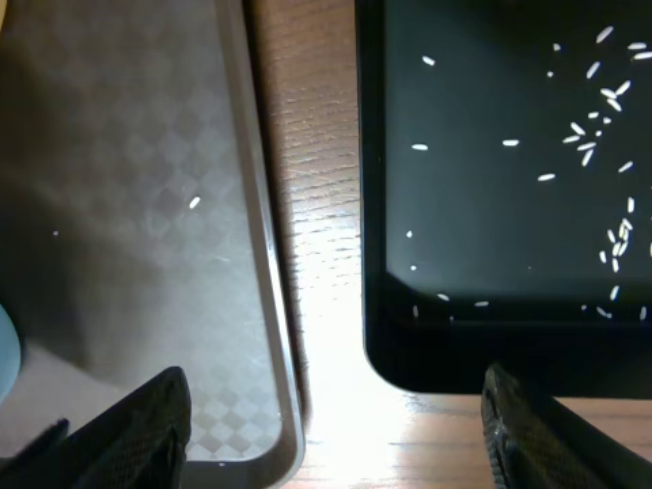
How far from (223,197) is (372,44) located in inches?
3.68

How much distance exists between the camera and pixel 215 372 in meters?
0.246

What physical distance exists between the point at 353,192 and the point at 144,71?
0.104m

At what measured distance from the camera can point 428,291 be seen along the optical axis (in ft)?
0.698

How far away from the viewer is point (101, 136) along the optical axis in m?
0.200

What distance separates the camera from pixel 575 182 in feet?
0.608

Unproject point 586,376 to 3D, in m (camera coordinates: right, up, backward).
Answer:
(0.110, -0.056, -0.185)

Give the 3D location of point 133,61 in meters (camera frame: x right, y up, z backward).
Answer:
(-0.082, 0.078, -0.186)

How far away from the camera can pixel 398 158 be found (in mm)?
190

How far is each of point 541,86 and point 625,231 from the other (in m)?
0.076

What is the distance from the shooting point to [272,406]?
0.826 ft

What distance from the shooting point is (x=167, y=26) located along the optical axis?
7.06 inches

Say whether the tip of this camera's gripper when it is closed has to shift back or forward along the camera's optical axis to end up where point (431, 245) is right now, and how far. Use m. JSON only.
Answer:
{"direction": "forward", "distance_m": 0.109}

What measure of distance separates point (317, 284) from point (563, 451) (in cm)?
16.4

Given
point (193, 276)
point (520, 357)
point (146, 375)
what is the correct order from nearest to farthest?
point (520, 357) < point (193, 276) < point (146, 375)

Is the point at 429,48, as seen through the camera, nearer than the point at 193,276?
Yes

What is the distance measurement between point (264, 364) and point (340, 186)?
4.24 inches

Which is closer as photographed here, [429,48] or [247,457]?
[429,48]

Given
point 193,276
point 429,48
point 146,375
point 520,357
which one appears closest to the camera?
point 429,48

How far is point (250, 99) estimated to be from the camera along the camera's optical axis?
0.186m

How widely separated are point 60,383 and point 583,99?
30.9 centimetres

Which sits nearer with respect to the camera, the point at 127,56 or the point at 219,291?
the point at 127,56

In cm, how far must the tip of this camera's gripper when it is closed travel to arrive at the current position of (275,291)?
12.5

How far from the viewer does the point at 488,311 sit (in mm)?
214

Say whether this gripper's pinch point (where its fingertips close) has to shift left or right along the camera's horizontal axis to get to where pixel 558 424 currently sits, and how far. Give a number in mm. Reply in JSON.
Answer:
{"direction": "right", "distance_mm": 36}

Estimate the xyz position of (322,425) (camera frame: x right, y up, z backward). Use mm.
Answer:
(-2, -106, -258)

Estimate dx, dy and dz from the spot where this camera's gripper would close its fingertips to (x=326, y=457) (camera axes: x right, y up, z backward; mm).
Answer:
(0, -95, -172)
